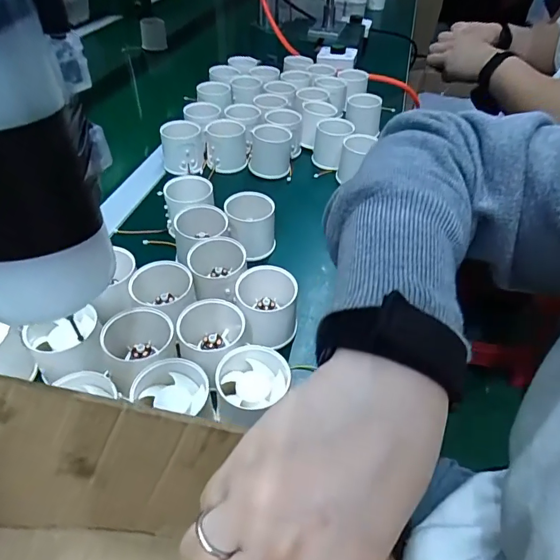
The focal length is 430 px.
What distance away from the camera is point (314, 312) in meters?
0.404

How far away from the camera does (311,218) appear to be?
0.584m

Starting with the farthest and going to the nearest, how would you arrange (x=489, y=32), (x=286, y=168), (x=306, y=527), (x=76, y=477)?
1. (x=489, y=32)
2. (x=286, y=168)
3. (x=76, y=477)
4. (x=306, y=527)

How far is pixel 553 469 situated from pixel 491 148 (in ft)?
0.600

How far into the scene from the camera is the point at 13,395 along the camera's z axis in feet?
0.526

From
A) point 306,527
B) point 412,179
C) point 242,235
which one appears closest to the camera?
point 306,527

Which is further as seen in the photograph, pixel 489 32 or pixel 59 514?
pixel 489 32

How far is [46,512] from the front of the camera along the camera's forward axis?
18.8 cm

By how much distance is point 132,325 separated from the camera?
358 mm

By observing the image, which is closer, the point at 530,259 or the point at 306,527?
the point at 306,527

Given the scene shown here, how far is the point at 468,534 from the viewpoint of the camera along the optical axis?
367 mm

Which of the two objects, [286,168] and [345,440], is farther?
[286,168]

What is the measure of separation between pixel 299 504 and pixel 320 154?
0.530 metres

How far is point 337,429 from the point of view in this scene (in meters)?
0.155

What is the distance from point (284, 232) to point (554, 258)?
1.262 feet

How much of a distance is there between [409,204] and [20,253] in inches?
6.89

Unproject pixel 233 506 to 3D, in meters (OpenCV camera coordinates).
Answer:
(-0.017, 0.081, 0.153)

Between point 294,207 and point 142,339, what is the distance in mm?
298

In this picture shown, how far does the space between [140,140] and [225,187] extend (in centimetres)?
113.6

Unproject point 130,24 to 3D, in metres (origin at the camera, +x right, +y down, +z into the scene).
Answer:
(-0.405, -0.694, 1.169)

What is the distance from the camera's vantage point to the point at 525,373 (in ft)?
3.679

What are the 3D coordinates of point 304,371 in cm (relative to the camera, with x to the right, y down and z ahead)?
(2.0, 7.7, 36.0)

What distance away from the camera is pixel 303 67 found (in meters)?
0.740
